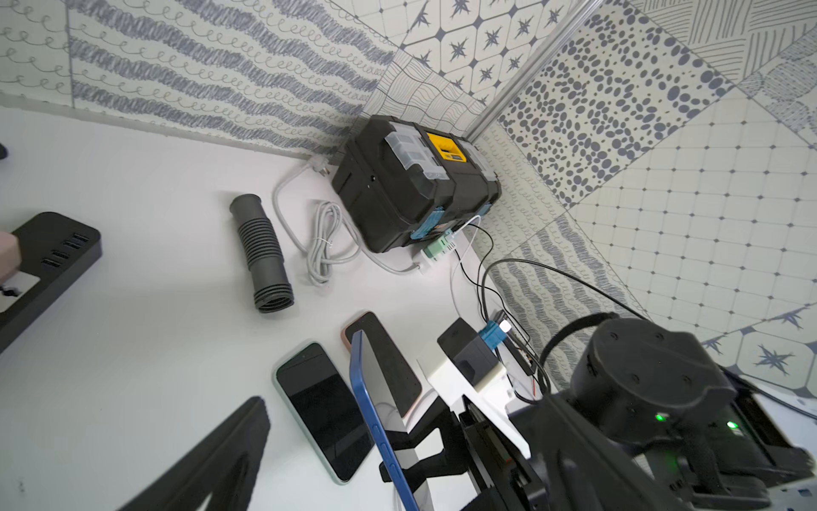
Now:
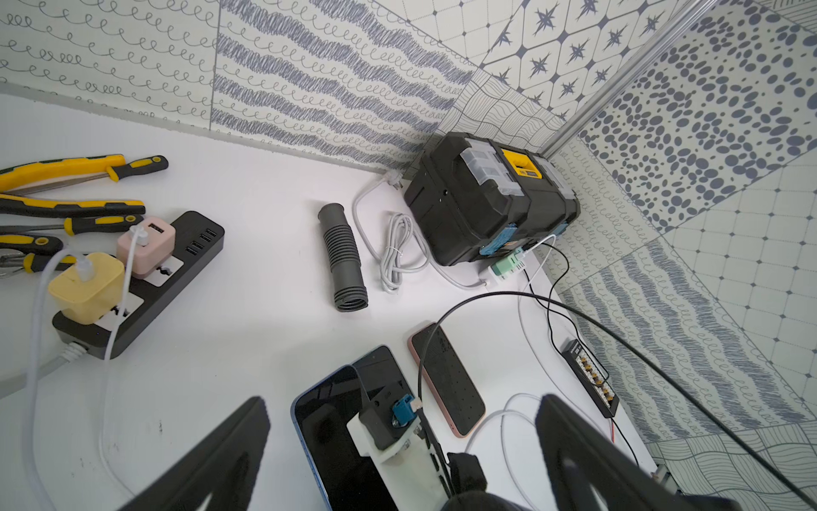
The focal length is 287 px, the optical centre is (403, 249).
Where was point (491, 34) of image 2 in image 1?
[409, 14]
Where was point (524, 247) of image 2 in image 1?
[453, 228]
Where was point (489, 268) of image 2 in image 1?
[421, 252]
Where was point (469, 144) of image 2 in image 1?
[393, 128]
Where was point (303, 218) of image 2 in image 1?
[212, 212]
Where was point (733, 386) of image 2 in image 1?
hidden
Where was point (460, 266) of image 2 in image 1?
[393, 252]
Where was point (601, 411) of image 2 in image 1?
[524, 371]
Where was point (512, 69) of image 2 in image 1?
[432, 52]
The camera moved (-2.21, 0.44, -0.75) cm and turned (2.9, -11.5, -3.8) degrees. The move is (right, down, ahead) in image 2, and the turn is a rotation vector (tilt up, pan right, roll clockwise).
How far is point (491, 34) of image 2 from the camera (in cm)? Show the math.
Match in image 1: (409, 14)
Lens distortion: small, but non-square pixels can throw off triangulation
Estimated depth ≈ 51.9 cm
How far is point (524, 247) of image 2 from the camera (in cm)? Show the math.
Match in image 1: (453, 228)
Lens distortion: small
Without the rotation = (453, 228) rotated by (-2.9, 11.5, 3.8) degrees = (516, 247)
Parallax in x = 516 - 524 = -8 px, too small to triangulate
Estimated depth ≈ 66.4 cm
